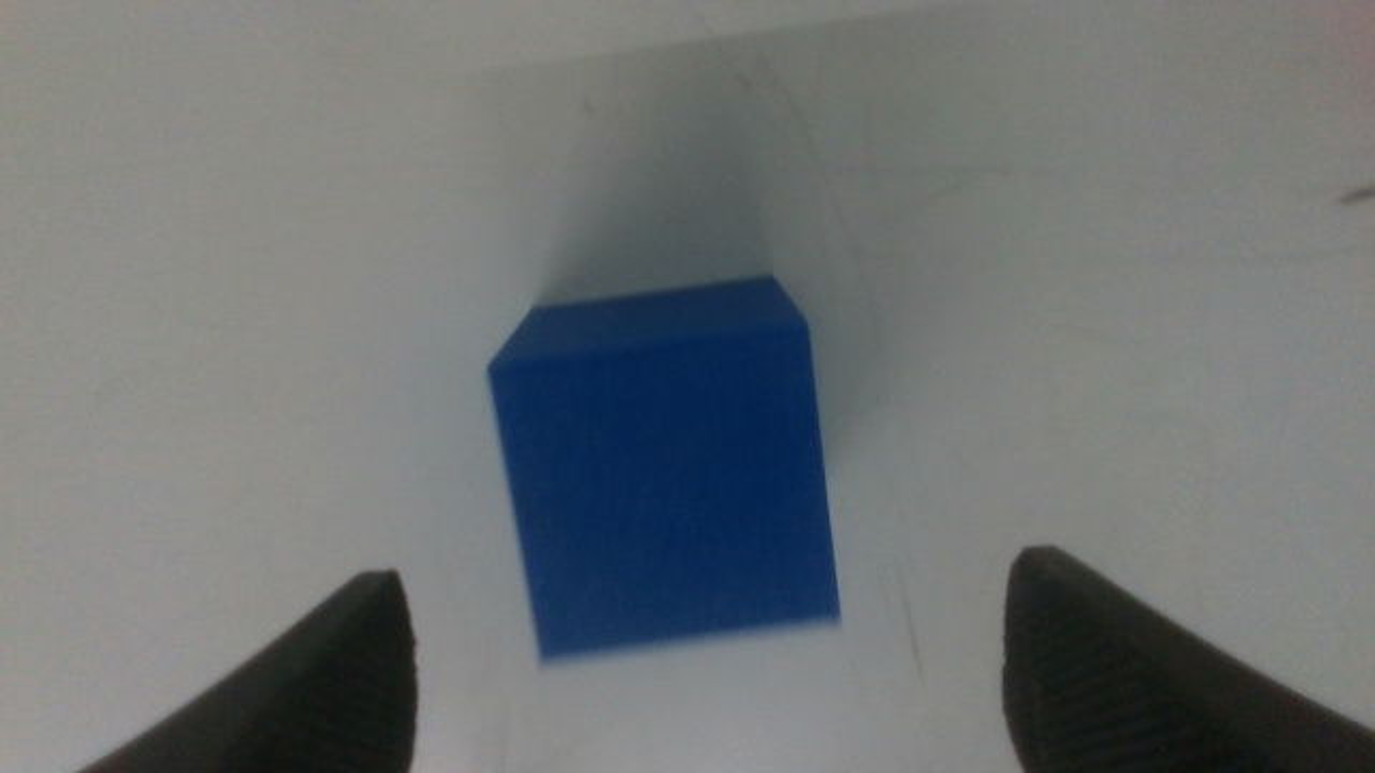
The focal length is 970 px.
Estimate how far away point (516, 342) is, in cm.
15.9
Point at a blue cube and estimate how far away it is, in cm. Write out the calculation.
Location: (669, 473)
Opposite edges: (509, 490), (820, 445)
Apparent size = sqrt((820 - 509)^2 + (490 - 445)^2) = 314 px
Actual size: about 4.8 cm
Distance from the camera = focal length * actual size / apparent size = 970 * 4.8 / 314 = 14.8 cm
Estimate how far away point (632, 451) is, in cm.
14.4
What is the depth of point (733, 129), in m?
0.181
